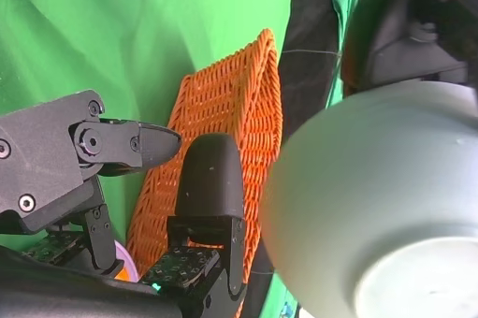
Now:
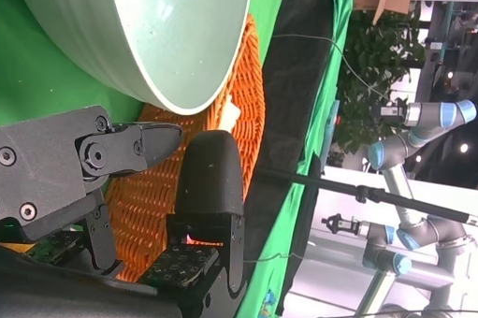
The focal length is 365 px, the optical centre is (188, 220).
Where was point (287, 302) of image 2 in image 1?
[302, 314]
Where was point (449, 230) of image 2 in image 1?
hidden
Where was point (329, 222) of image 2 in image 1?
hidden
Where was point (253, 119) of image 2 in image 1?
[270, 130]
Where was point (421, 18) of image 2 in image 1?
hidden
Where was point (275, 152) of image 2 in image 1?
hidden
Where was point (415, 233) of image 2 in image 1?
hidden
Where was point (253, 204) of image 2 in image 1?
hidden
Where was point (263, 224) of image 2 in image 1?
hidden
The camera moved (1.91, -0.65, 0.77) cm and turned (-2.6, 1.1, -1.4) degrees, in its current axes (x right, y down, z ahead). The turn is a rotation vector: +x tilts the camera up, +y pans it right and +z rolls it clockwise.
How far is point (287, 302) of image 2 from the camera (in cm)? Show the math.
Same point in image 1: (302, 314)
Lens distortion: small
Corrected for the turn = (302, 314) rotated by (2.6, -1.1, 1.4) degrees = (291, 299)
Shift in x = 291 − 287 = 4 px, too small to triangulate
Depth ≈ 189.0 cm
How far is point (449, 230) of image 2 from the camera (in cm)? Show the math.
Same point in image 1: hidden, so can't triangulate
Depth ≈ 150.9 cm
